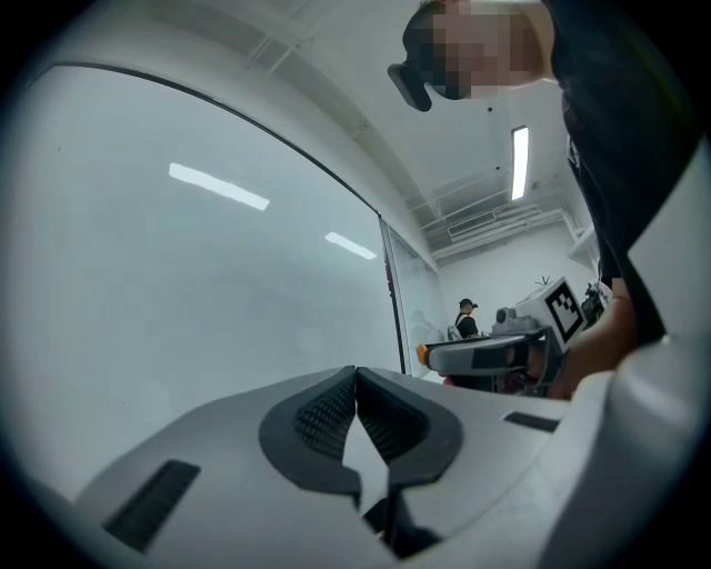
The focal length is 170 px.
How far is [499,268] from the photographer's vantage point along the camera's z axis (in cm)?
278.8

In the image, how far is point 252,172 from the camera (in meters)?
0.242

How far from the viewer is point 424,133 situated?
5.186 ft

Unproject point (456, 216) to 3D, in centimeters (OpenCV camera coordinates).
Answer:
(198.4, -137.2, 292.6)

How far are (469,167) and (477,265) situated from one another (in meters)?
1.969

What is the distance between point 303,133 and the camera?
3.177 feet

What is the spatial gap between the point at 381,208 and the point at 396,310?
4.906 ft

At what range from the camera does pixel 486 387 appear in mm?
158

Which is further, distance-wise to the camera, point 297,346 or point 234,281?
point 297,346

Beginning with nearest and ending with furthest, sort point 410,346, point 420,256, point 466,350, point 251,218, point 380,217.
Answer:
1. point 466,350
2. point 251,218
3. point 380,217
4. point 410,346
5. point 420,256

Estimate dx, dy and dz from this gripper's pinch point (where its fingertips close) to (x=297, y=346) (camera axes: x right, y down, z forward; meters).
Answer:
(-0.097, 0.039, 0.125)

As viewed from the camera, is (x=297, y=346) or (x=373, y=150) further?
(x=373, y=150)

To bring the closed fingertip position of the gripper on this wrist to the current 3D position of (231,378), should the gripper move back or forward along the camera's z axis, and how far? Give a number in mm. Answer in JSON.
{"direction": "forward", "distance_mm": 45}

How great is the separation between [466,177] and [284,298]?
3211mm

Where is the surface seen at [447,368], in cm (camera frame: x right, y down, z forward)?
(9.0, 8.3, 14.5)

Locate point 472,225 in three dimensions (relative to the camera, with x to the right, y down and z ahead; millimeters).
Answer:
(2205, -1136, 2717)

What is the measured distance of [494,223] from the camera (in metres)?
2.492

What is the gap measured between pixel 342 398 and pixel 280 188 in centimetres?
35.3

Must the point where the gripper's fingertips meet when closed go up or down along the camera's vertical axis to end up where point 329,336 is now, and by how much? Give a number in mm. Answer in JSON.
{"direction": "down", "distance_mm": 37}

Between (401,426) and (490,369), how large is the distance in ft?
0.399

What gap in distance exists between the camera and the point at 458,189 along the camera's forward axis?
2.344 metres

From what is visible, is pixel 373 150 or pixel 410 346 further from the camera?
pixel 373 150

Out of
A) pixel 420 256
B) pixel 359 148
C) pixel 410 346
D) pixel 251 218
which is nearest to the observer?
pixel 251 218

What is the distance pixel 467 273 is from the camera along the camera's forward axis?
3.188 m

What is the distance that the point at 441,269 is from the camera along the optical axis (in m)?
3.576

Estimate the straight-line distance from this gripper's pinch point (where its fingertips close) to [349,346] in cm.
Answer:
21.7

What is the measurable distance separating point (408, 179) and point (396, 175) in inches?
9.02
